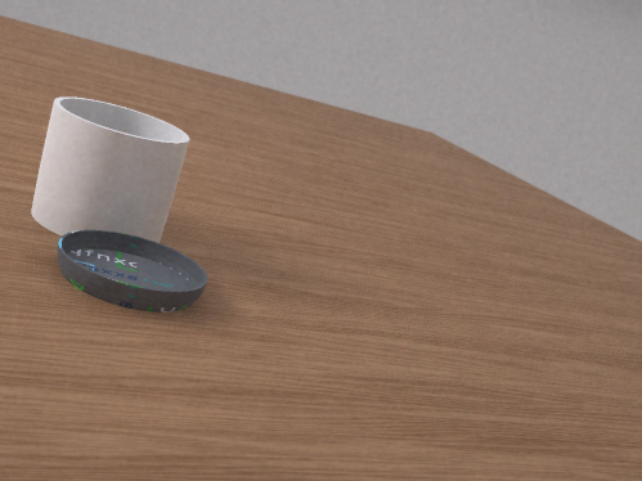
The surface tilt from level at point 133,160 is 90°.
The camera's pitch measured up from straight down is 76°.
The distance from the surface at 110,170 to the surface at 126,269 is 2 inches.
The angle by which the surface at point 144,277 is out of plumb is 90°.
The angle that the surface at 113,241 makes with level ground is 80°.
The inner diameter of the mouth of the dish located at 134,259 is 3 inches.
